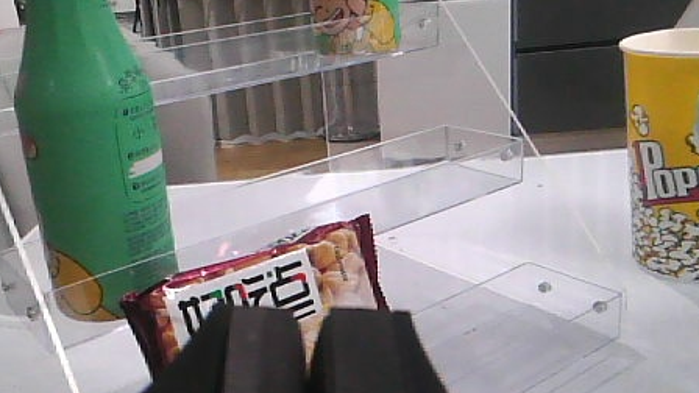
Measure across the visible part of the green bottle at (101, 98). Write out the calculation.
Actual size ≈ 6.3 cm
Edge pixels: (18, 115), (151, 88)
Size in the image = √((151 − 18)² + (115 − 88)²) = 136 px
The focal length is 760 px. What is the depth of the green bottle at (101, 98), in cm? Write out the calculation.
Distance = focal length × actual size ÷ size in the image = 760 × 6.3 ÷ 136 = 35.2 cm
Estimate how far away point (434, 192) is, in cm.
50.0
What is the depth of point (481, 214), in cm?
77.0
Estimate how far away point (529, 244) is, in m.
0.686
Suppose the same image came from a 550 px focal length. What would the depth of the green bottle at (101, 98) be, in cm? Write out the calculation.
Distance = focal length × actual size ÷ size in the image = 550 × 6.3 ÷ 136 = 25.5 cm
